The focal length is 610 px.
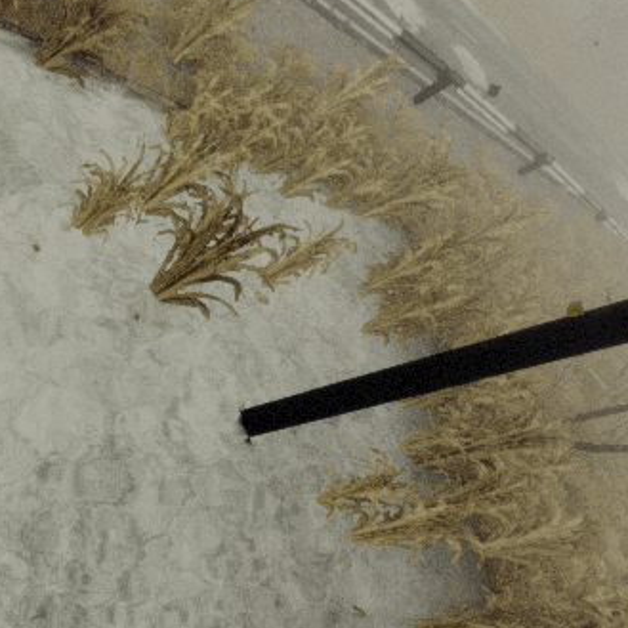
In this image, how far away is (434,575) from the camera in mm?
7773

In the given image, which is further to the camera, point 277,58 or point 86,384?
point 277,58

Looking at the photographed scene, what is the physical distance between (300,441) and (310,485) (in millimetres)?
463

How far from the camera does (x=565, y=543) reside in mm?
7970

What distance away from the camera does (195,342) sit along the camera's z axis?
630 cm

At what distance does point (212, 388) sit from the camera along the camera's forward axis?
6.25m

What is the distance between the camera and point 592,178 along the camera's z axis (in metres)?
22.7

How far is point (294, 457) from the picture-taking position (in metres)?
6.77

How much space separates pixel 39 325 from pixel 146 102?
323 centimetres

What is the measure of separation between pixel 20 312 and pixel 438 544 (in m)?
5.77

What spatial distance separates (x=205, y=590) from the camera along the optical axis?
5.37 metres

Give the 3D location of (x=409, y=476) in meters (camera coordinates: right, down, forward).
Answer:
(1.13, 2.00, 8.16)

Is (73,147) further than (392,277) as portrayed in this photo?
No

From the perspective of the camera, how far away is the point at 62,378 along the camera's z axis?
5022 millimetres

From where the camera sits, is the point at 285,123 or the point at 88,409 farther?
the point at 285,123

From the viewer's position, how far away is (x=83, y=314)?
5394mm

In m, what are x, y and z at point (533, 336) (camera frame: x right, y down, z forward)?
(1.47, 0.13, 4.49)

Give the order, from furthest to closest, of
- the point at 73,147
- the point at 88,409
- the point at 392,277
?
the point at 392,277, the point at 73,147, the point at 88,409

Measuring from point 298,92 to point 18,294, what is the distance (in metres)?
3.64

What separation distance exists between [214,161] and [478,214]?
26.3ft

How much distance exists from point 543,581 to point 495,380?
2955 mm

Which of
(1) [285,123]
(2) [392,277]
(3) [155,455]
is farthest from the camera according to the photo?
(2) [392,277]

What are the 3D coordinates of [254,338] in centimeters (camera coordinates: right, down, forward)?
(-72, 25, 698)
